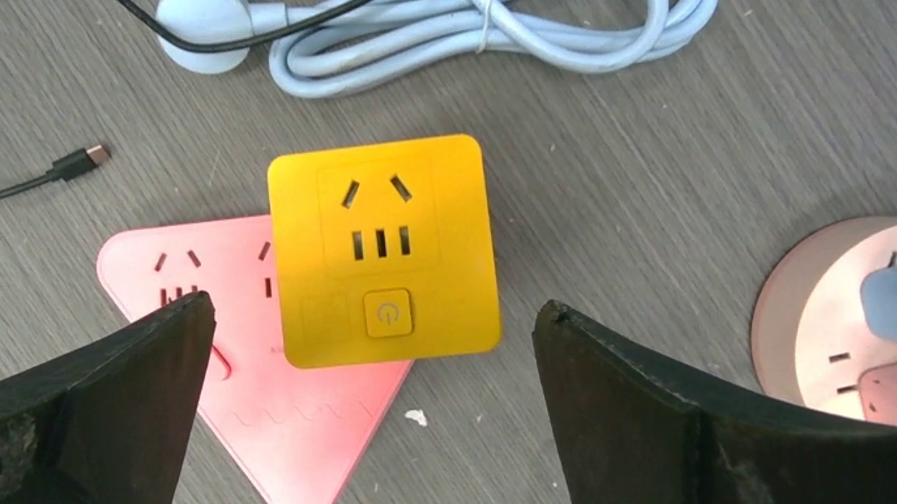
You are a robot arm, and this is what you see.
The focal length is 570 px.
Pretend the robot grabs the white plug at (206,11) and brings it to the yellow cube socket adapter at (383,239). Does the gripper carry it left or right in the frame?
Right.

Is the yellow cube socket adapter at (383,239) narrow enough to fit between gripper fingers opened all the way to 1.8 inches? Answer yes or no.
No.

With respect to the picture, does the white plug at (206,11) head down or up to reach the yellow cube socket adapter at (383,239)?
Down.

